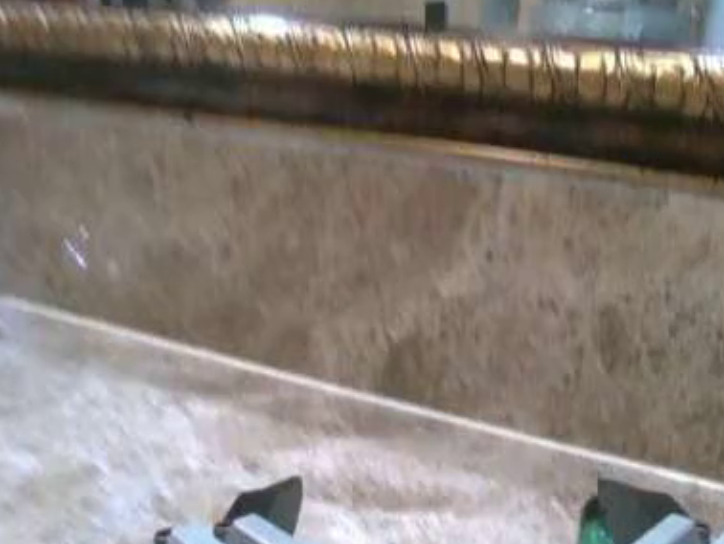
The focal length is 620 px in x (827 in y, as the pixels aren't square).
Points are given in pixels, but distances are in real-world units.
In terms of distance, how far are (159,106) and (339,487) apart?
0.251m

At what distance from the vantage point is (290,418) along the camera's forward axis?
392 mm

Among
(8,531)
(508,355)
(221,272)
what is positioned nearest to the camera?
(8,531)

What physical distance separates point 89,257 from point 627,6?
3.015 ft

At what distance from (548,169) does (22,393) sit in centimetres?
34.0

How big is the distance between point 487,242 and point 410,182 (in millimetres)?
55

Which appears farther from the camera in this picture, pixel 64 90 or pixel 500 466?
pixel 64 90

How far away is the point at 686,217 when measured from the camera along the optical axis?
326 millimetres

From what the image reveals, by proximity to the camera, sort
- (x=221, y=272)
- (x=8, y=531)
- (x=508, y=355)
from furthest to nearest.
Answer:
(x=221, y=272)
(x=508, y=355)
(x=8, y=531)

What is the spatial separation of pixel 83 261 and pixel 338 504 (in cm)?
28.8

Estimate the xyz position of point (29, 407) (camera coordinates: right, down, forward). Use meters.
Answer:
(-0.199, 0.061, 0.393)

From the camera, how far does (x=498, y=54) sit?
34.1 cm

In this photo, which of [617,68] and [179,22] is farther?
[179,22]

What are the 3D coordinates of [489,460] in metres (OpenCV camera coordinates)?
(0.075, 0.082, 0.354)

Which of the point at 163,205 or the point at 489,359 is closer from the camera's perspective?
the point at 489,359

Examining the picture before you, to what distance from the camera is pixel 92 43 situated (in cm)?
45.3

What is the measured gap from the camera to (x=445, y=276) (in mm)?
386

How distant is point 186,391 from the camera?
418mm

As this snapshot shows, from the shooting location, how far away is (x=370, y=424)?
38.8 centimetres

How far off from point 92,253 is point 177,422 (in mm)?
166

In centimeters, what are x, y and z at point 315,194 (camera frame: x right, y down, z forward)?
(-2.9, -3.8, 41.4)

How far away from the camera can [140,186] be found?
46.8 centimetres

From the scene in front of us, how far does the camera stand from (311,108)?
0.404 metres
